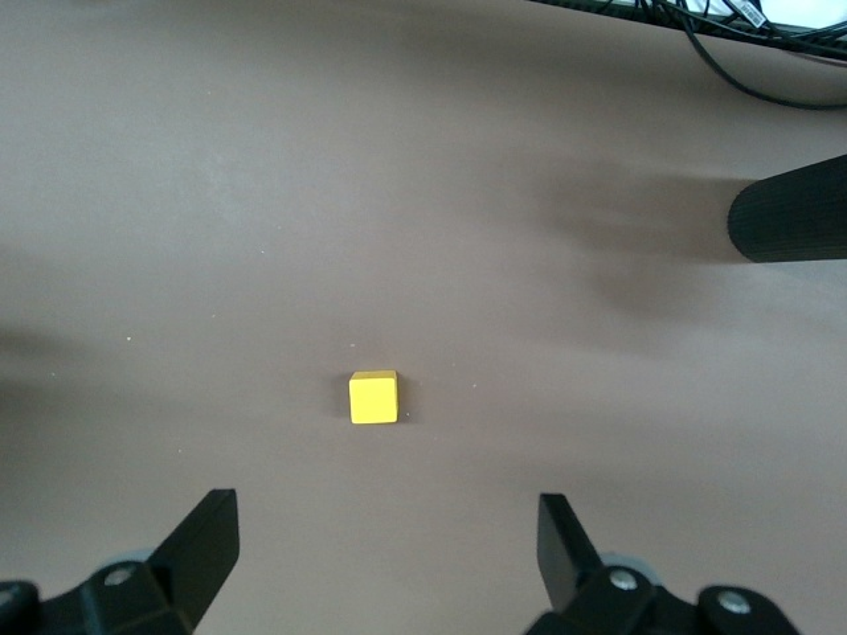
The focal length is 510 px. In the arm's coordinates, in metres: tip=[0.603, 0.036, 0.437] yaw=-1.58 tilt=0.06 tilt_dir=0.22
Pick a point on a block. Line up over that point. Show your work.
Block: at (372, 386)
Spot straight below the gripper: (419, 350)
Error right in the picture ~ -0.051 m
Error up in the picture ~ -0.034 m
Picture right, in the arm's axes = (cos(yaw), sin(yaw)) = (cos(-1.58), sin(-1.58)) = (-0.009, -1.000)
Picture up, in the arm's axes = (-sin(yaw), cos(yaw)) = (1.000, -0.009)
Move = error right * picture right + error up * picture up = -0.051 * (-0.009, -1.000) + (-0.034) * (1.000, -0.009) = (-0.034, 0.051) m
Goal = tip + move = (0.603, 0.036) + (-0.034, 0.051) = (0.569, 0.087) m
Length of the move = sqrt((-0.034)**2 + 0.051**2) = 0.061 m
Lined up before the move (within 0.02 m)? 0.061 >= 0.02, so no
